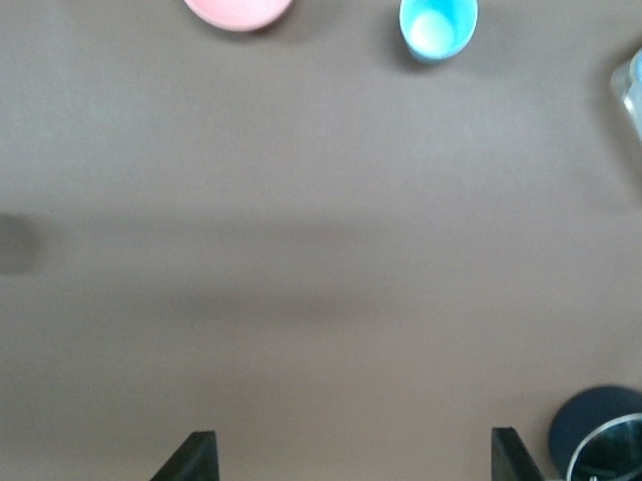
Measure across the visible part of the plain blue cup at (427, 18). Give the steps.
Physical size ≈ 8.1 cm
Opposite edges: (399, 18), (476, 18)
Apparent size = 476 − 399 = 77 px
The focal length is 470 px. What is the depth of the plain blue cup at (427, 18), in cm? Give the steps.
Depth = focal length × physical size ÷ apparent size = 470 × 8.1 ÷ 77 = 49.4 cm
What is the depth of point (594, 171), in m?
0.56
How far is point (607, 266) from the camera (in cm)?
58.6
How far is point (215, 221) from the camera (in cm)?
58.1
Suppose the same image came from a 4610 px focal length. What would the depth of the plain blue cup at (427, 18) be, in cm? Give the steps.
Depth = focal length × physical size ÷ apparent size = 4610 × 8.1 ÷ 77 = 484.9 cm
